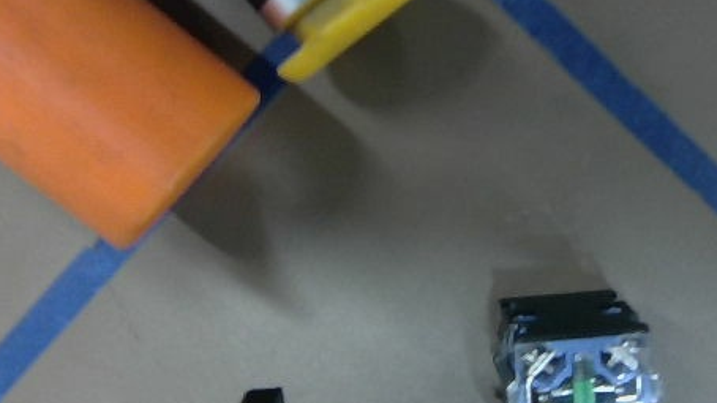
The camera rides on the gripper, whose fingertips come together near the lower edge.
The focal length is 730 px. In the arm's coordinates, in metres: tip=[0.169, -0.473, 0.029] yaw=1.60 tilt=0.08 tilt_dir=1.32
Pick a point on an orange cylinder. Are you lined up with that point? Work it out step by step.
Orange cylinder: pixel (65, 73)
Where the gripper would land: (484, 340)
Gap right in the image ~ -0.084 m
Gap up in the image ~ 0.074 m
Image right, in the arm's axes = (cos(yaw), sin(yaw)) = (cos(1.60), sin(1.60)) = (-0.029, 1.000)
Image up, in the arm's axes = (-sin(yaw), cos(yaw)) = (-1.000, -0.029)
Move = gap right * image right + gap up * image up = -0.084 * (-0.029, 1.000) + 0.074 * (-1.000, -0.029) = (-0.072, -0.086) m
Goal = tip + move = (0.169, -0.473) + (-0.072, -0.086) = (0.097, -0.559) m
Length of the move = sqrt((-0.072)**2 + (-0.086)**2) = 0.112 m
Lined up (within 0.02 m)? 0.112 >= 0.02, so no
